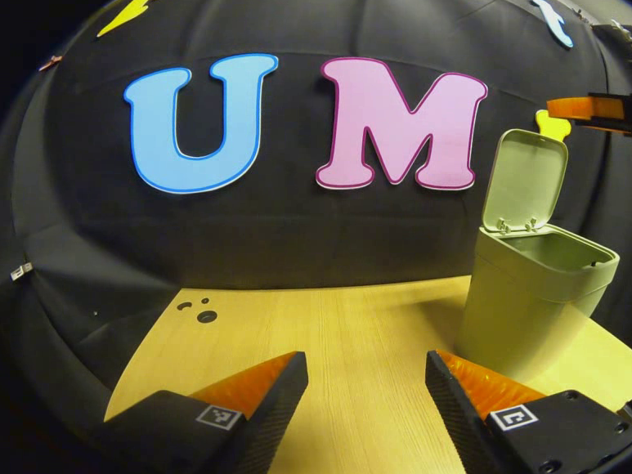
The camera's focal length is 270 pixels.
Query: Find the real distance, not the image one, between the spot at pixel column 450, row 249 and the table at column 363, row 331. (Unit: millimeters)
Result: 305 mm
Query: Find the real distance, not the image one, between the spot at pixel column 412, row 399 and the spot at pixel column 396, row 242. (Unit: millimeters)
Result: 376 mm
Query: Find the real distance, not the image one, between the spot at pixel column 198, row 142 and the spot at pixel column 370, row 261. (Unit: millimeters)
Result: 464 mm
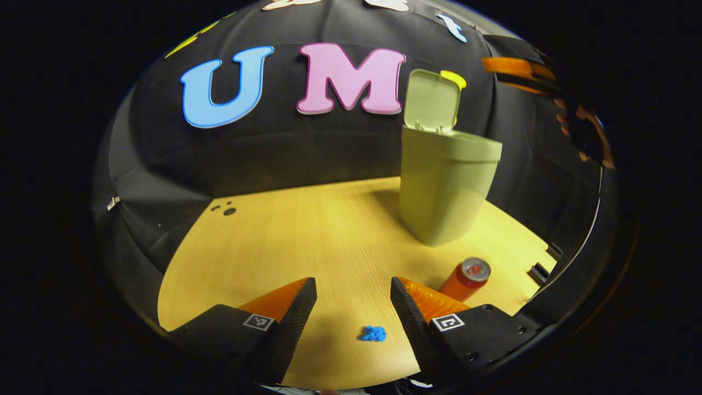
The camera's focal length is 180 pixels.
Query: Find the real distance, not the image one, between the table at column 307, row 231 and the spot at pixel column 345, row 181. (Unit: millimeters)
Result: 315 mm
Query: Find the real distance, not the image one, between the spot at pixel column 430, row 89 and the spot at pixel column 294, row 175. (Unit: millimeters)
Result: 537 mm
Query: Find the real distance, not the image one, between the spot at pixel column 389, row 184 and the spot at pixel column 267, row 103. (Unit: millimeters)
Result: 546 mm
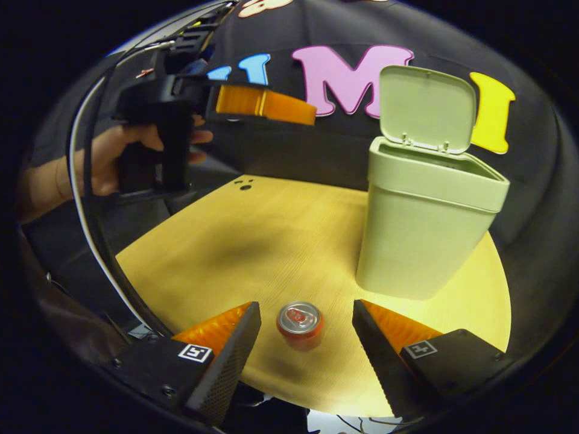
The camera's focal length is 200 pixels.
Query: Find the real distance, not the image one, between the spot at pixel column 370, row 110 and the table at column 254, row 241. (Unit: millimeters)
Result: 526 mm
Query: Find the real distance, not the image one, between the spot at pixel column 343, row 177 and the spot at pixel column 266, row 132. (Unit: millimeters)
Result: 343 mm
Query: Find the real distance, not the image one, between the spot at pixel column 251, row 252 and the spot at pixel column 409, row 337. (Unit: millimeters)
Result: 433 mm
